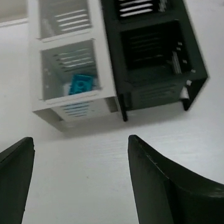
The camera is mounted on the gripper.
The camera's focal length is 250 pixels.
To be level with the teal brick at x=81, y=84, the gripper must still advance 21.2 centimeters.
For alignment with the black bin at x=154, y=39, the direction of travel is right.
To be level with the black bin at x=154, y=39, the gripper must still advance 21.4 centimeters.
